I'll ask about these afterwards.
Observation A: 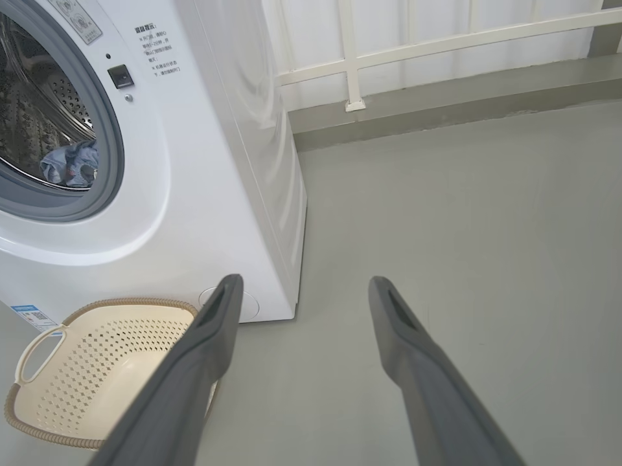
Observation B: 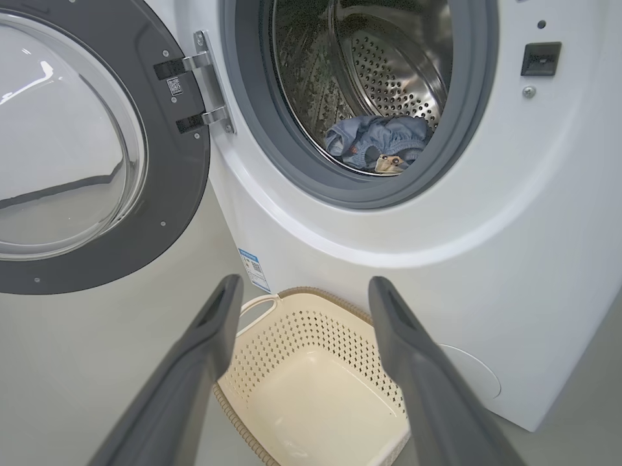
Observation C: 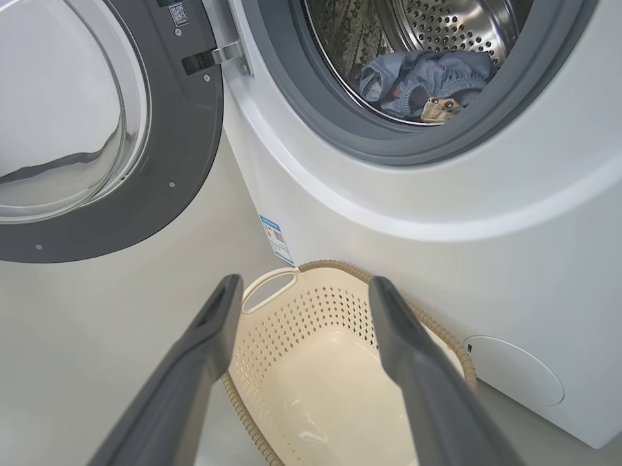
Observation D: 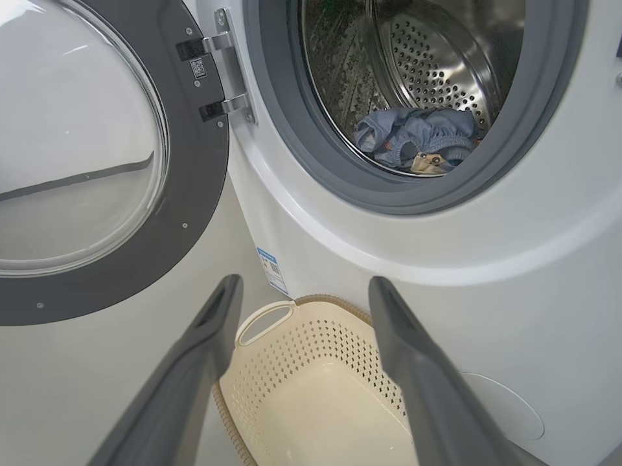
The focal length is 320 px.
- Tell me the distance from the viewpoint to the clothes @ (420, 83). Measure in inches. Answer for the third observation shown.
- Approximately 14.1 inches
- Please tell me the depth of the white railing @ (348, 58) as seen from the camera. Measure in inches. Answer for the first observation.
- Approximately 40.2 inches
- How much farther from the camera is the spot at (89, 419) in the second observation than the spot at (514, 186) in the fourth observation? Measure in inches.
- 10.5 inches
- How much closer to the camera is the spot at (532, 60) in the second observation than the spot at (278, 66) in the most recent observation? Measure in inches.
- 6.4 inches
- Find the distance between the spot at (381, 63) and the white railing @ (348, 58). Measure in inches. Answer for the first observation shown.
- Approximately 4.5 inches
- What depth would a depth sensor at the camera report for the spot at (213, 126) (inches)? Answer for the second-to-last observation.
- Approximately 16.5 inches
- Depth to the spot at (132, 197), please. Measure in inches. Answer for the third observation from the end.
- Approximately 17.2 inches
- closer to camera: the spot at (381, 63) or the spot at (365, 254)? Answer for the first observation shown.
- The spot at (365, 254)
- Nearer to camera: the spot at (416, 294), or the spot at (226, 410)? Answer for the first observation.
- The spot at (226, 410)
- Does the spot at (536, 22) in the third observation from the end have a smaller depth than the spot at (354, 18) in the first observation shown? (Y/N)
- Y
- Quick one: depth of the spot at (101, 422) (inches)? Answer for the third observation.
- Approximately 18.2 inches
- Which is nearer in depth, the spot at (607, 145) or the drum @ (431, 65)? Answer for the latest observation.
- The spot at (607, 145)
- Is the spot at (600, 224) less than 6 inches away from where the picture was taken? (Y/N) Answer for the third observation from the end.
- N
